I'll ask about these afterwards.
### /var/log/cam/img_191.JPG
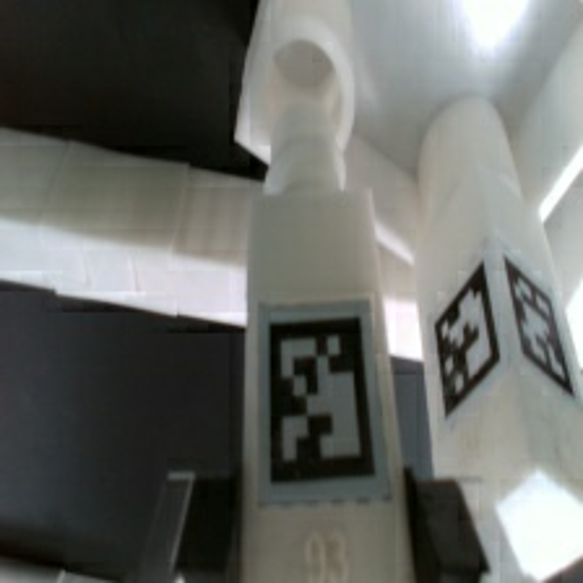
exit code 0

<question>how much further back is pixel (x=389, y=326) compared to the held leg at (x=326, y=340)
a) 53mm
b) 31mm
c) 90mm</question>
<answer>c</answer>
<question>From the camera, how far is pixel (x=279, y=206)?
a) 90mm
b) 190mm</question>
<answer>a</answer>
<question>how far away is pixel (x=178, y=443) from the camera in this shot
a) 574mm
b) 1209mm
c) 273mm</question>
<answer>c</answer>
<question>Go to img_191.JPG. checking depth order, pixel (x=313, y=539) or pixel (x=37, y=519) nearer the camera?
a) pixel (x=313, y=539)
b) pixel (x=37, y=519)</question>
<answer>a</answer>
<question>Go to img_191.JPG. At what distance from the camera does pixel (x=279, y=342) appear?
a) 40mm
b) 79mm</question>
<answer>b</answer>
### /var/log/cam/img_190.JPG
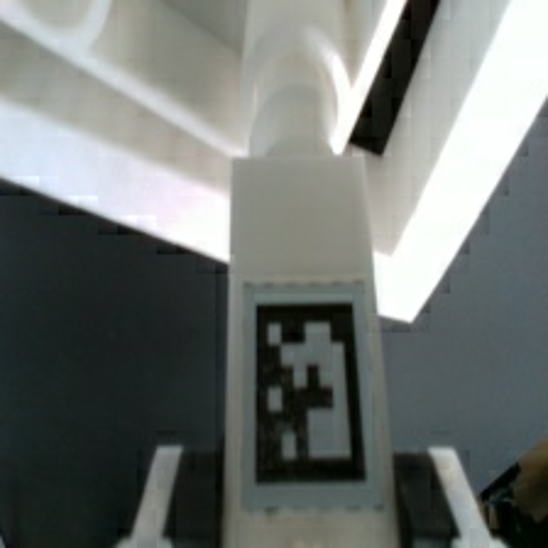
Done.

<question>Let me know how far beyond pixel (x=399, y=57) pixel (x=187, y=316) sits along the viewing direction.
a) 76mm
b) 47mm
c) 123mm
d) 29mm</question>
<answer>a</answer>
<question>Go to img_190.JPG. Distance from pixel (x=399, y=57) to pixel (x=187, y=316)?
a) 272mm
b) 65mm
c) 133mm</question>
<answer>c</answer>
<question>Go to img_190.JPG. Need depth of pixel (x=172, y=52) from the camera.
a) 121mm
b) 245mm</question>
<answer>a</answer>
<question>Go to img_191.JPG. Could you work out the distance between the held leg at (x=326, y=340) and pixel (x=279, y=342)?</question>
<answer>9mm</answer>
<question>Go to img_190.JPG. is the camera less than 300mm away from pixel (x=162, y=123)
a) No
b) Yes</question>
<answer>b</answer>
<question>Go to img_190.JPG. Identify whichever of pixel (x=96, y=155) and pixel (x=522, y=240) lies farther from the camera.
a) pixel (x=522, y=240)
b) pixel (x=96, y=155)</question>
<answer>a</answer>
